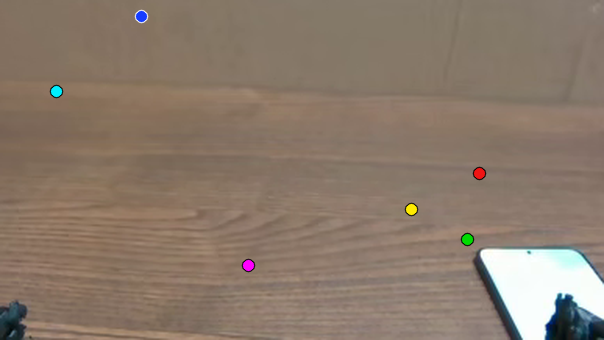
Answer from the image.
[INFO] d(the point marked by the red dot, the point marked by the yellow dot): 9 centimetres.
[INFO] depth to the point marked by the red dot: 47 centimetres.
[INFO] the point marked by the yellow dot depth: 42 centimetres.
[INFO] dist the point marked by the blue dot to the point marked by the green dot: 43 centimetres.
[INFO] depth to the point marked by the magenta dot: 35 centimetres.
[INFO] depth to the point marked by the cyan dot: 59 centimetres.
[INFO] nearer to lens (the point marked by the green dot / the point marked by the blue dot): The point marked by the green dot.
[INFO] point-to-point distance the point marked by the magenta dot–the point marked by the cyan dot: 39 centimetres.
